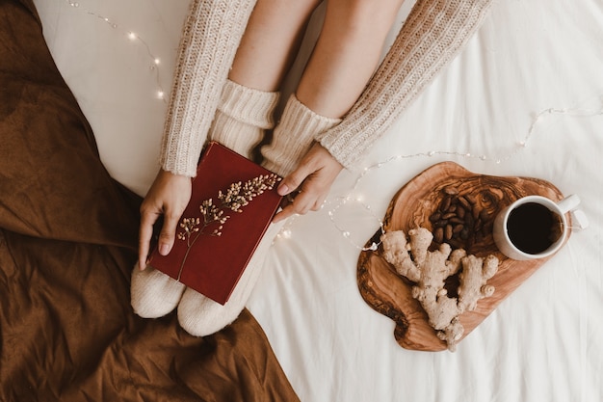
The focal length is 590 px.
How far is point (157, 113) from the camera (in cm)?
88.2
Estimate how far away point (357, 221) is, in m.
0.866
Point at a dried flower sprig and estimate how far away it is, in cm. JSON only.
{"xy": [218, 210], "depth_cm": 78.3}
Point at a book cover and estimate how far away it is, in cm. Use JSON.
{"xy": [221, 223], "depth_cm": 78.0}
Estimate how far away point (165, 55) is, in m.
0.886
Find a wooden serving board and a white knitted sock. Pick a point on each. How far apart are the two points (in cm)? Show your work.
Wooden serving board: at (475, 243), depth ≈ 81.6 cm
White knitted sock: at (216, 312), depth ≈ 83.0 cm
Gap across the image ≈ 37.1 cm
Depth gap = 83.0 - 81.6 = 1.4 cm
Straight-line distance = √(gap across the image² + depth gap²) = √(37.1² + 1.4²) = 37.1 cm
